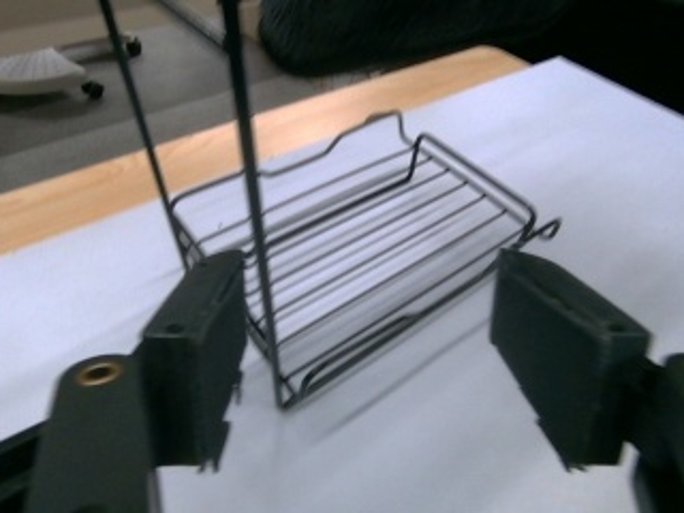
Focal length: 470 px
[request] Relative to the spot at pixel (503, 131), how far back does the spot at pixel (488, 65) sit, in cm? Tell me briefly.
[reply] The spot at pixel (488, 65) sits 13.2 cm further back.
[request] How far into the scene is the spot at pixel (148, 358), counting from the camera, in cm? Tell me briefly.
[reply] Maybe 6.8 cm.
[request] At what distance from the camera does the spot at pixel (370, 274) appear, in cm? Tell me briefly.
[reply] Somewhere near 31.5 cm.
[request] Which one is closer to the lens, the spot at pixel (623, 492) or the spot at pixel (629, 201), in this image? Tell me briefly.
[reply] It's the spot at pixel (623, 492).
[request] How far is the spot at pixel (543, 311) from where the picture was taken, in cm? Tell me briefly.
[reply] Approximately 8.1 cm.
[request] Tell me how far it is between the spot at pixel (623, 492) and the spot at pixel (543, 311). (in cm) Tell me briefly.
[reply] Close to 21.1 cm.
